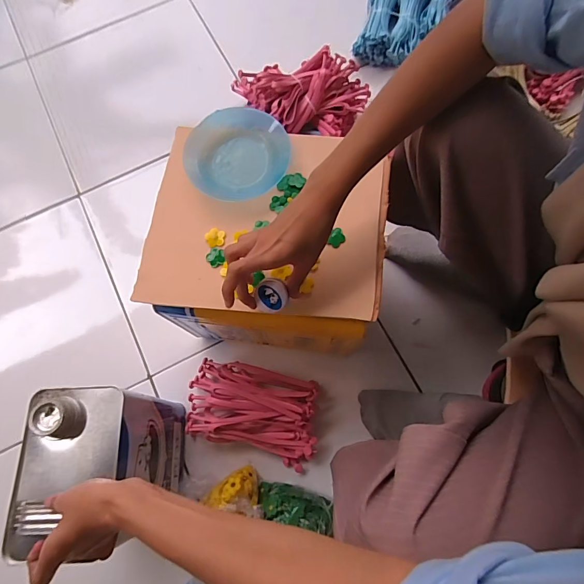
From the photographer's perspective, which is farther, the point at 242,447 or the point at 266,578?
the point at 242,447

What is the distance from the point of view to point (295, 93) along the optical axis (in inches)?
27.79

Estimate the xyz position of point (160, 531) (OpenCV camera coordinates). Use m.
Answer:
(-0.101, 0.184, 0.297)

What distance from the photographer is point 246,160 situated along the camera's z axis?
18.92 inches

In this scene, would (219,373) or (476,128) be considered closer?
(476,128)

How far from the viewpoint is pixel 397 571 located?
24.9 centimetres

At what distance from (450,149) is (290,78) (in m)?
0.455

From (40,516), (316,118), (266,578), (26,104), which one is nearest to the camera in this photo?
(266,578)

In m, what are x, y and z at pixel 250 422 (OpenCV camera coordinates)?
(-0.063, 0.202, 0.597)

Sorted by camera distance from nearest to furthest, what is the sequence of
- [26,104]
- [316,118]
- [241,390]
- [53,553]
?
[53,553]
[241,390]
[316,118]
[26,104]

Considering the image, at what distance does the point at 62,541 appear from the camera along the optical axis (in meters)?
0.320

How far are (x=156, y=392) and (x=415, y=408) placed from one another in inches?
16.67

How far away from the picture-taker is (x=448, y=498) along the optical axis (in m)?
0.306

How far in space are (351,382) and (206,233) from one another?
13.74 inches

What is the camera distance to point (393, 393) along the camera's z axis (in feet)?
2.051

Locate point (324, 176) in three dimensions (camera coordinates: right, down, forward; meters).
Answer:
(0.030, -0.108, 0.362)

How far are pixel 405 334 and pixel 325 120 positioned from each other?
424mm

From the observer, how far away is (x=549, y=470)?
339mm

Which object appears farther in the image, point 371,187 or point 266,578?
point 371,187

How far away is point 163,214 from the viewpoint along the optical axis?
476 mm

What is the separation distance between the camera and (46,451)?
1.354 feet

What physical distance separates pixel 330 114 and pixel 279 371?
0.478 meters

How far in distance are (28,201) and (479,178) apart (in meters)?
1.257
